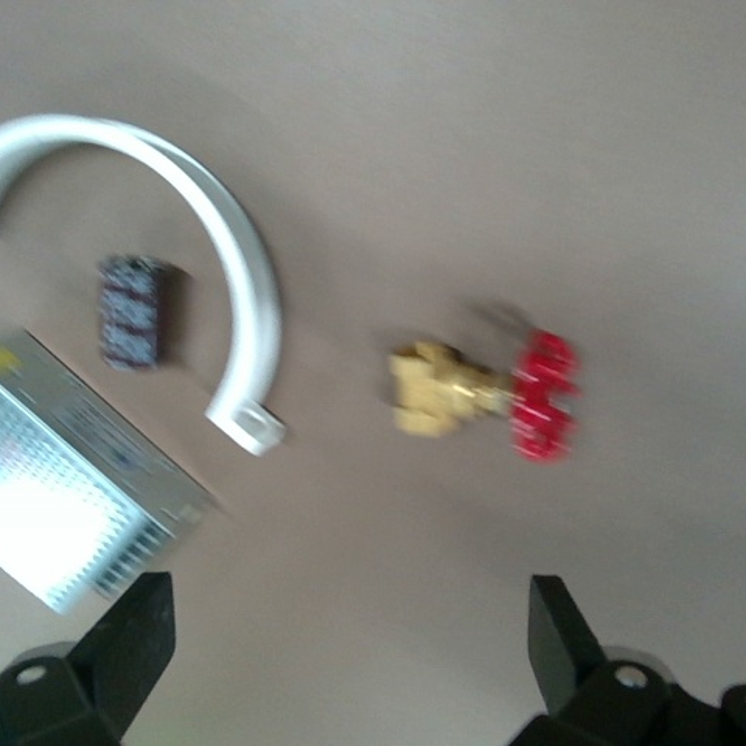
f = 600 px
1. If I crop the image to keep only what lies right of the gripper, will the small dark block near (137, 310) still be in the crop?
no
2. If the white curved clamp near (223, 233) drifted to the right in the image and the metal power supply near (41, 488) didn't move, would the two get closer horizontally?
no
3. If you number the objects in this photo along a horizontal line so that the white curved clamp near (223, 233) gets a larger number than the metal power supply near (41, 488), do you start counting from the left or right?
left
